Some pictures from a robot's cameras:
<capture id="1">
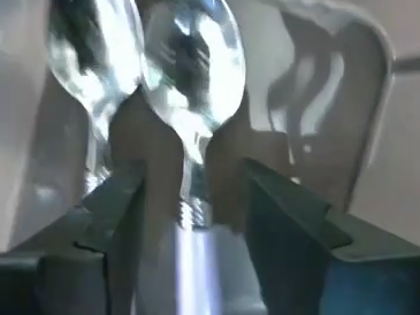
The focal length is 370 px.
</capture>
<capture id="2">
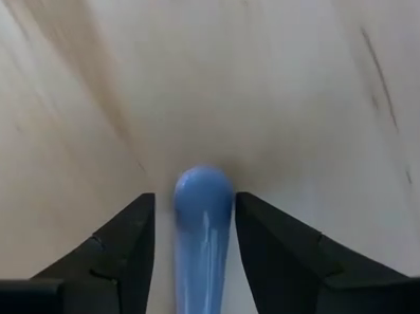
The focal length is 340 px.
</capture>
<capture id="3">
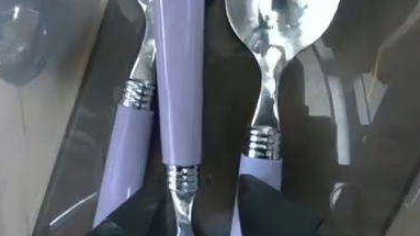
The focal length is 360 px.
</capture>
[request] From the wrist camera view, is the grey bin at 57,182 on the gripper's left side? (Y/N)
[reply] Y
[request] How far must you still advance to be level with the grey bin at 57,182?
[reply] 3.1 cm
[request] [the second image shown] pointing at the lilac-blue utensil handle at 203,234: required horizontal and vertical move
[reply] 0.2 cm right / 0.9 cm down
